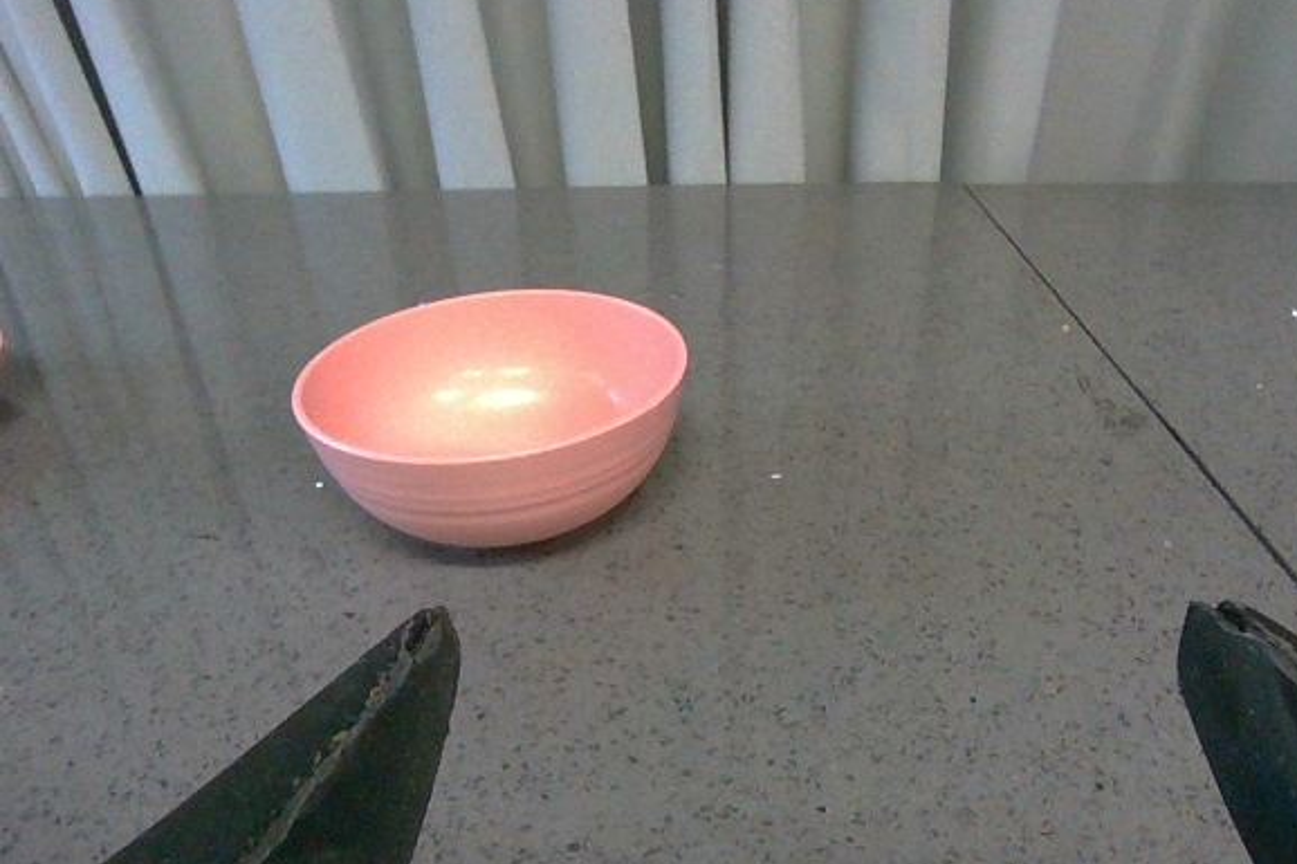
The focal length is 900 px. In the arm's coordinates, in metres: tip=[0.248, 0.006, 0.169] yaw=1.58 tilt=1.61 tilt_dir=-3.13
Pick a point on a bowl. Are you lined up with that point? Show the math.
Bowl: pixel (492, 416)
Spot straight below the gripper: below the image
Offset right in the image ≈ -0.108 m
Offset up in the image ≈ 0.258 m
Image right, in the arm's axes = (cos(yaw), sin(yaw)) = (cos(1.58), sin(1.58)) = (-0.009, 1.000)
Image up, in the arm's axes = (-sin(yaw), cos(yaw)) = (-1.000, -0.009)
Move = offset right × image right + offset up × image up = -0.108 × (-0.009, 1.000) + 0.258 × (-1.000, -0.009) = (-0.257, -0.110) m
Target = tip + move = (0.248, 0.006) + (-0.257, -0.110) = (-0.009, -0.104) m
Distance to move = √((-0.257)² + (-0.110)²) = 0.280 m
Lined up (within 0.02 m)? 0.280 ≥ 0.02, so no
